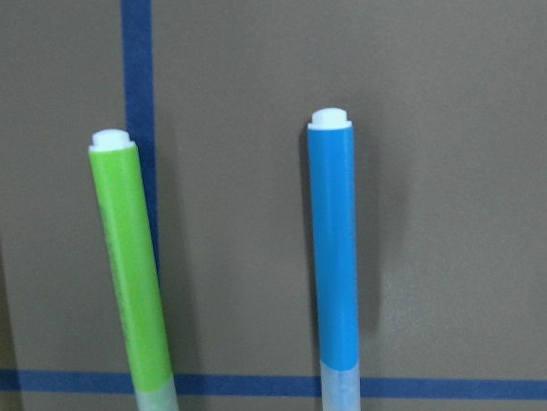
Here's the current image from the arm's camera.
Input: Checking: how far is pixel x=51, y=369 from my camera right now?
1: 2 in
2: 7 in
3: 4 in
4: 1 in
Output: 2
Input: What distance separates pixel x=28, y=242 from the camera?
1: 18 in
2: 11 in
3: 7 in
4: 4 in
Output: 3
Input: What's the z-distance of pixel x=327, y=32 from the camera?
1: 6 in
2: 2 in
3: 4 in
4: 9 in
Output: 1
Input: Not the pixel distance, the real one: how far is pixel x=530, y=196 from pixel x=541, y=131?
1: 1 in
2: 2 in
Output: 1
